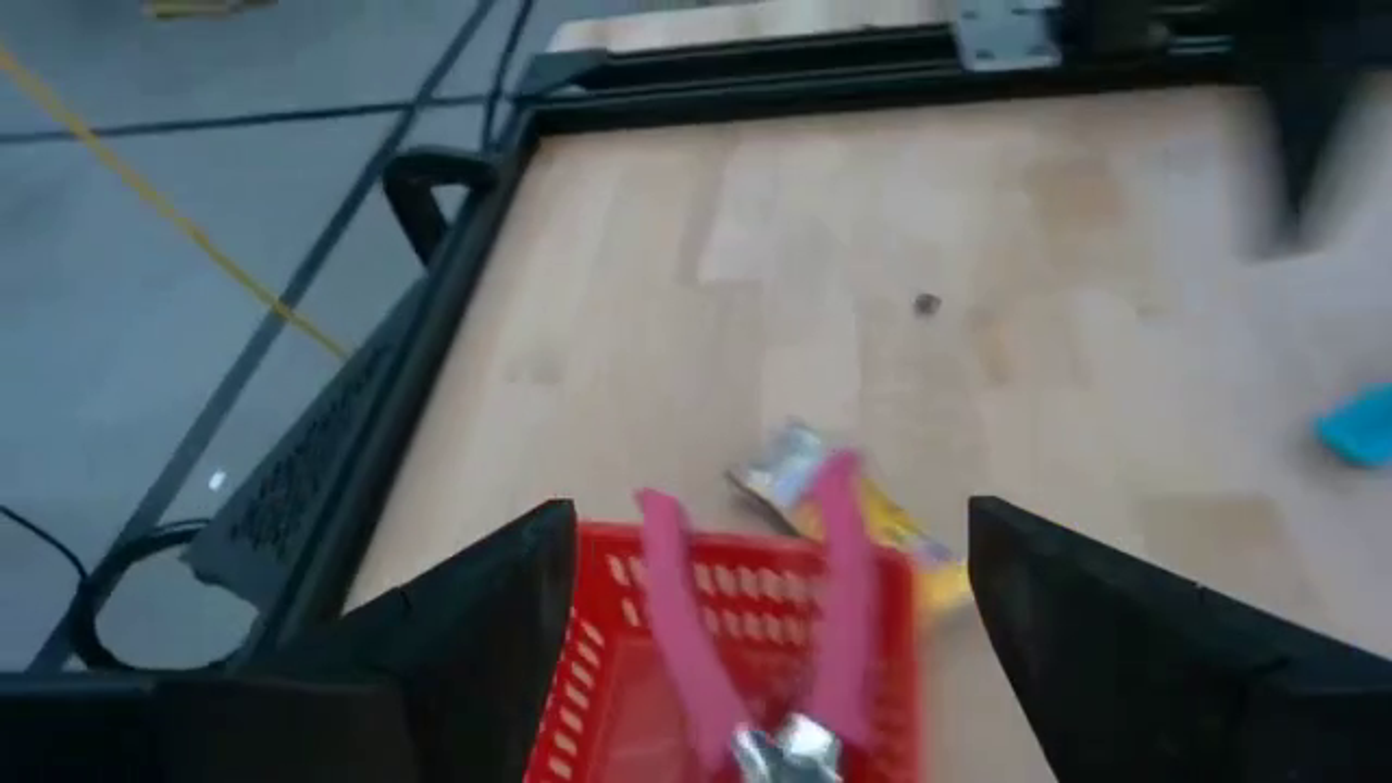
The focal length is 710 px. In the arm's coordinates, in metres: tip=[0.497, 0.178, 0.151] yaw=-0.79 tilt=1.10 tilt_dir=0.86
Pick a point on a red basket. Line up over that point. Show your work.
Red basket: at (612, 736)
Where the gripper would land: (799, 696)
Offset right in the image ≈ -0.063 m
Offset up in the image ≈ 0.013 m (measured parallel to the ground, though from here the point appears below the landing spot)
Image right, in the arm's axes = (cos(yaw), sin(yaw)) = (cos(-0.79), sin(-0.79)) = (0.704, -0.710)
Image up, in the arm's axes = (-sin(yaw), cos(yaw)) = (0.710, 0.704)
Move = offset right × image right + offset up × image up = -0.063 × (0.704, -0.710) + 0.013 × (0.710, 0.704) = (-0.035, 0.054) m
Target = tip + move = (0.497, 0.178) + (-0.035, 0.054) = (0.462, 0.232) m
Length of the move = √((-0.035)² + 0.054²) = 0.064 m
Lined up already (within 0.02 m)? 0.064 ≥ 0.02, so no
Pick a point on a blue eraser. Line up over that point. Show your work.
Blue eraser: at (1356, 427)
Where the gripper would land: (799, 696)
Offset right in the image ≈ 0.207 m
Offset up in the image ≈ 0.102 m
Image right, in the arm's axes = (cos(yaw), sin(yaw)) = (cos(-0.79), sin(-0.79)) = (0.704, -0.710)
Image up, in the arm's axes = (-sin(yaw), cos(yaw)) = (0.710, 0.704)
Move = offset right × image right + offset up × image up = 0.207 × (0.704, -0.710) + 0.102 × (0.710, 0.704) = (0.218, -0.075) m
Target = tip + move = (0.497, 0.178) + (0.218, -0.075) = (0.715, 0.103) m
Length of the move = √(0.218² + (-0.075)²) = 0.231 m
Lined up already (within 0.02 m)? 0.231 ≥ 0.02, so no
